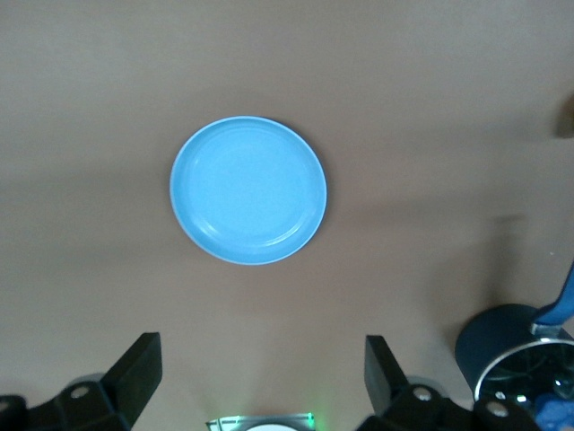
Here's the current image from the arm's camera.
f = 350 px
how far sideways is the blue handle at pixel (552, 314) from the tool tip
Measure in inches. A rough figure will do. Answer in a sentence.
The left-right offset of the blue handle at pixel (552, 314) with respect to the end effector is 14 inches right.
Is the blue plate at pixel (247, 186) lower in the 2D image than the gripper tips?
No.
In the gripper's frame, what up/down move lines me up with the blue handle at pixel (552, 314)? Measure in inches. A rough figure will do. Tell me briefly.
Move 4 inches down.
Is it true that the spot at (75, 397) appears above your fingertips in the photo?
No.
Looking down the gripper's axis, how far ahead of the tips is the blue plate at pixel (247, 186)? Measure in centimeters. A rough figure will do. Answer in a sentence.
Depth-wise, along the approach, the blue plate at pixel (247, 186) lies in front of the fingers by 30 centimeters.
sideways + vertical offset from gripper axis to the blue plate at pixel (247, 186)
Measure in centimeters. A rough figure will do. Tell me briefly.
Move 4 centimeters left and 7 centimeters up.
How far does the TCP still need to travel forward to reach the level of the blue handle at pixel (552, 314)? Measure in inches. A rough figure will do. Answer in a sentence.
Measured along the approach axis, the fingertips are short of the blue handle at pixel (552, 314) by 10 inches.
